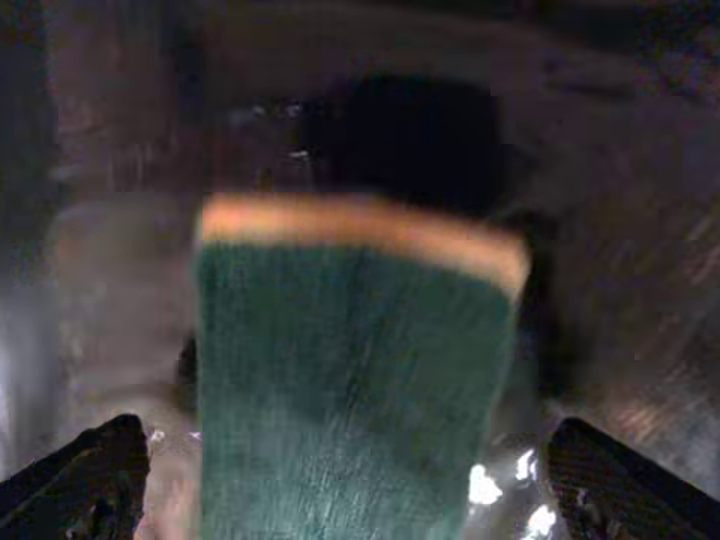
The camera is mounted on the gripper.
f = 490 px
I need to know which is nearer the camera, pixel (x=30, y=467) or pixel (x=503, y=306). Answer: pixel (x=30, y=467)
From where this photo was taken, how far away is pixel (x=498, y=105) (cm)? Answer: 8.8 cm
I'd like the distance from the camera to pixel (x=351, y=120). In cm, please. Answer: 9.0 cm
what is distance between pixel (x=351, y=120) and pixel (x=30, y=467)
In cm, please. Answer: 7.6 cm
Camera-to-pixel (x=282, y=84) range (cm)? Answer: 8.9 cm
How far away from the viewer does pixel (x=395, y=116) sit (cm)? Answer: 9.0 cm
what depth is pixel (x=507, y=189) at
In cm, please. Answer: 9.3 cm
